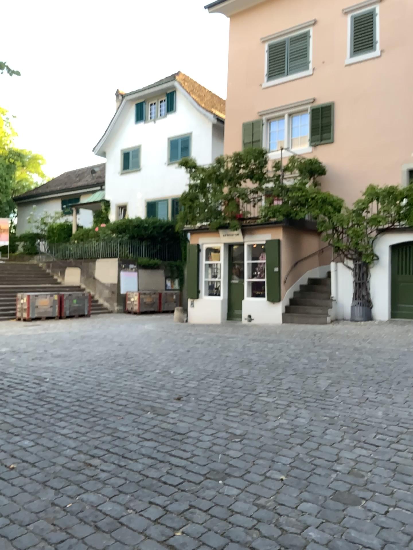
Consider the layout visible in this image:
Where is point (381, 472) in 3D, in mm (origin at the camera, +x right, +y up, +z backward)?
(1200, -1398, -3156)

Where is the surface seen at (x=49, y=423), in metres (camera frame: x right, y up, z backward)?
(-1.43, -1.41, -4.21)

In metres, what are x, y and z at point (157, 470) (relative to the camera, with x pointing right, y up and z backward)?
(-0.34, -1.40, -3.19)

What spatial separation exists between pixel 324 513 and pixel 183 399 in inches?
97.8

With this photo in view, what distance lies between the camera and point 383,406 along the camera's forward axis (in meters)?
4.62

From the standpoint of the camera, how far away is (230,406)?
4.71 meters

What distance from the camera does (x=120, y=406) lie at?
4703mm

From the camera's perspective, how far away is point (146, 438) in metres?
3.81

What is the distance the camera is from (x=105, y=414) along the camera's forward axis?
443cm

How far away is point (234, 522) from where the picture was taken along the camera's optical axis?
2.53 meters

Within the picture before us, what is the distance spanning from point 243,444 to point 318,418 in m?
0.96

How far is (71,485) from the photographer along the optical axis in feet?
9.78

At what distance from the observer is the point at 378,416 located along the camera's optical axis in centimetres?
429

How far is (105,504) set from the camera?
108 inches
